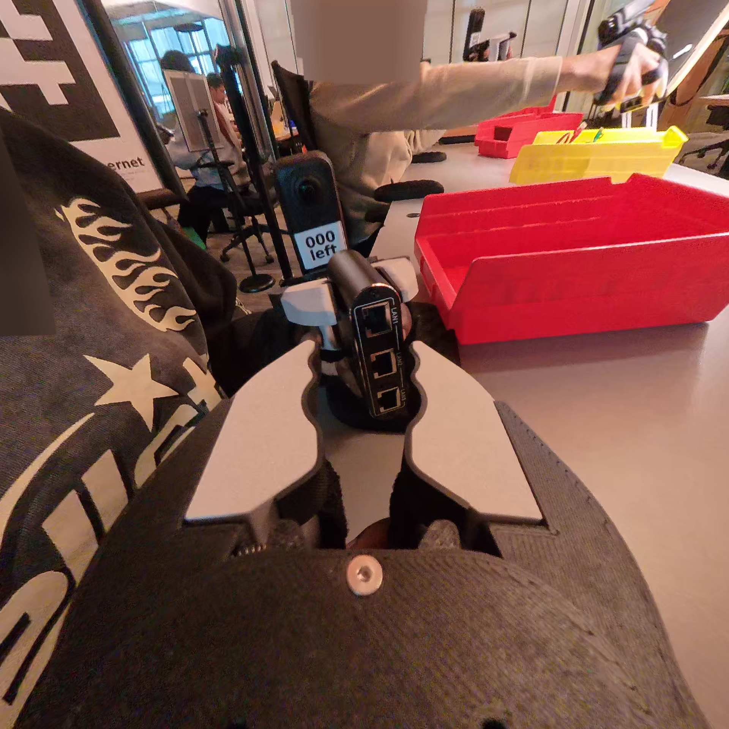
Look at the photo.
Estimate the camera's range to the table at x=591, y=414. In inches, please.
Roughly 9.9 in
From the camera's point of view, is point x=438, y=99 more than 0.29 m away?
Yep
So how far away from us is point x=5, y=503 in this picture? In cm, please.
Roughly 13.9 cm
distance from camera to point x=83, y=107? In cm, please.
Roughly 38.3 cm
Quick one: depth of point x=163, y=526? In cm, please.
Roughly 6.0 cm
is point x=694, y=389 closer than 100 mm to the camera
Nope
